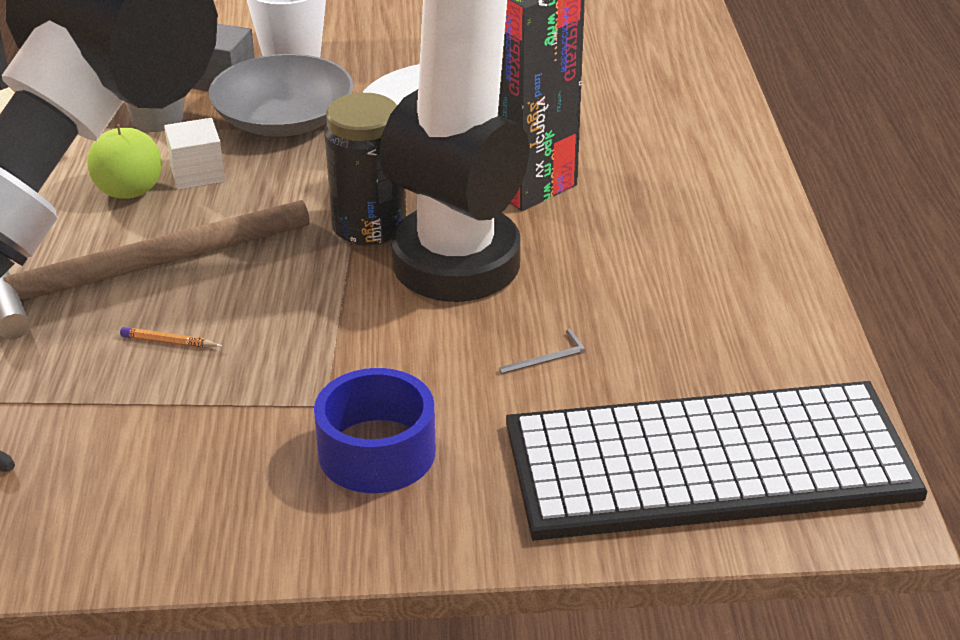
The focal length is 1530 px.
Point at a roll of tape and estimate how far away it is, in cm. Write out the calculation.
Location: (373, 404)
Edges: (316, 432), (434, 428)
Span in the image = √((434 - 316)² + (432 - 428)²) = 118 px
Actual span ≈ 9.0 cm
Depth = focal length × actual span / span in the image = 1530 × 9.0 / 118 = 116.7 cm
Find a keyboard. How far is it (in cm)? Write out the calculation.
Location: (708, 460)
Edges: (518, 477), (900, 439)
Span in the image = √((900 - 518)² + (477 - 439)²) = 384 px
Actual span ≈ 30.1 cm
Depth = focal length × actual span / span in the image = 1530 × 30.1 / 384 = 119.9 cm
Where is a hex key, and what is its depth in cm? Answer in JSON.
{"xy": [547, 357], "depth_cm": 129.2}
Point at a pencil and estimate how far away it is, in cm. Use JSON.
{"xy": [167, 338], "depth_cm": 131.0}
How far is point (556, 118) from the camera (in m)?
1.44
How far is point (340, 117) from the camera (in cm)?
136.3
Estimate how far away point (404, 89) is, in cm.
164.2
